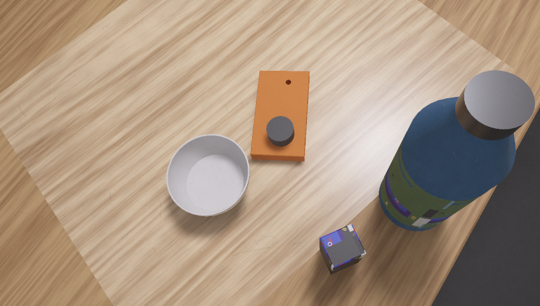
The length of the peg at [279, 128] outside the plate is 0.5 inches.
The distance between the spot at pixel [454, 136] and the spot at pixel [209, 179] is 8.9 inches.
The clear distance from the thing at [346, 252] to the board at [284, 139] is 3.1 inches.
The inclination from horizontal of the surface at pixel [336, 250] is 0 degrees.
